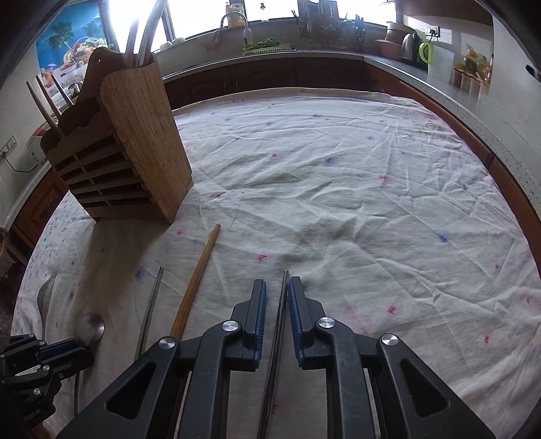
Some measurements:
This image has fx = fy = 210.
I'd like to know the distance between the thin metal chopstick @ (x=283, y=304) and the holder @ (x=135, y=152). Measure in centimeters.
14.6
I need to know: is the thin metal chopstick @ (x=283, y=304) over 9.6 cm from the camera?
yes
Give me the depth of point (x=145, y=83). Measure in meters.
0.104
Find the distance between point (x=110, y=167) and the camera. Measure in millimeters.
121
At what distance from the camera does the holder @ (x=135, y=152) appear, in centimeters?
11.7
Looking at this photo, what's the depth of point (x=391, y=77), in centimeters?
49.7
